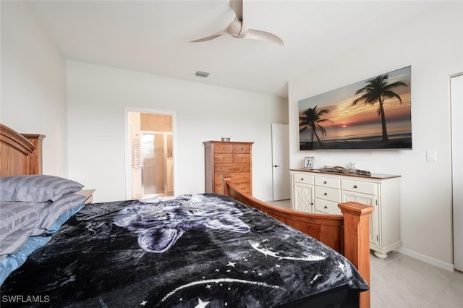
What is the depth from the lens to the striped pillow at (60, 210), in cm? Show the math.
Edge pixels: (33, 235), (84, 195)
Real span across the view ~ 38.3 cm
Span in the image = sqrt((84 - 33)**2 + (235 - 195)**2) = 65 px
Focal length ~ 200 px
Depth = focal length * real span / span in the image = 200 * 38.3 / 65 = 117.8 cm
